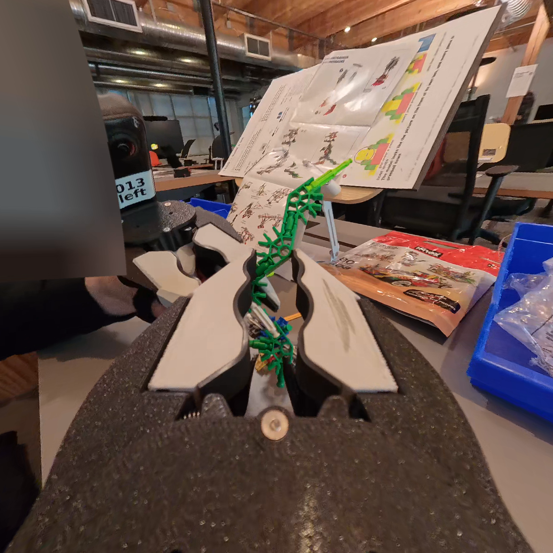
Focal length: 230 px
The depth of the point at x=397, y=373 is 2.6 inches.
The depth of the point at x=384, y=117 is 13.9 inches.
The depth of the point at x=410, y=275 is 16.7 inches.
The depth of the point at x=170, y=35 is 152.0 inches.
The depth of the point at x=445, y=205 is 48.1 inches.
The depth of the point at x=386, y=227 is 61.7 inches.
